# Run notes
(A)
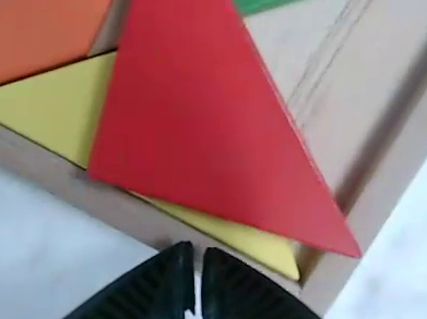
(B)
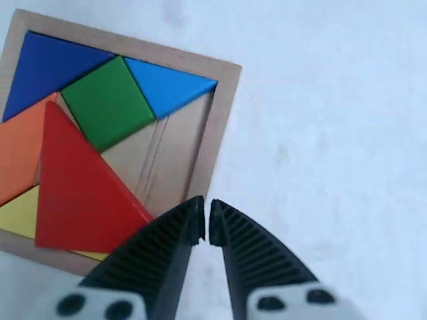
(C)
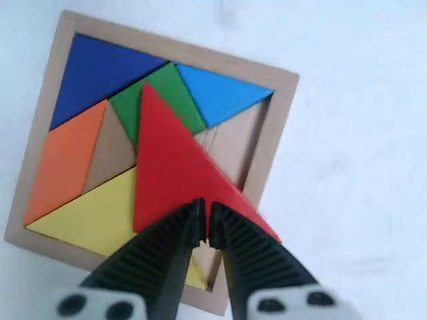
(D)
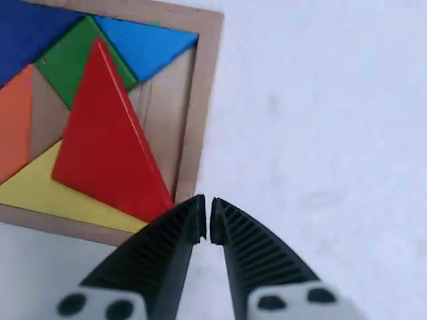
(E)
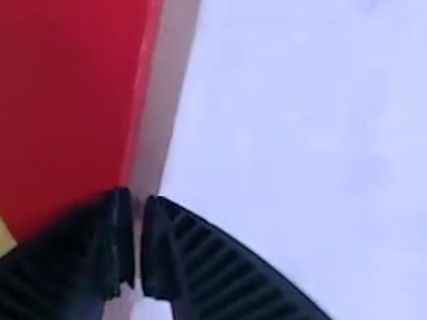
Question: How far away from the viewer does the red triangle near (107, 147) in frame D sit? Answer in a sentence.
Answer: The camera is 14.5 cm from the red triangle near (107, 147) in frame D.

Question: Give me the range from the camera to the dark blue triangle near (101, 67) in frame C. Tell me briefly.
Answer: Estimated at 15.1 cm.

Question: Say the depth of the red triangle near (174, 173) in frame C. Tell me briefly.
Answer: Depth: 14.5 cm.

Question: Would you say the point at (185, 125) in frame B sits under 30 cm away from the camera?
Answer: Yes.

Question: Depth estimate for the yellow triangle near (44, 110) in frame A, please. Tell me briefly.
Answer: Estimated at 13.0 cm.

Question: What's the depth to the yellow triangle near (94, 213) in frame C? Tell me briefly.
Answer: Close to 15.7 cm.

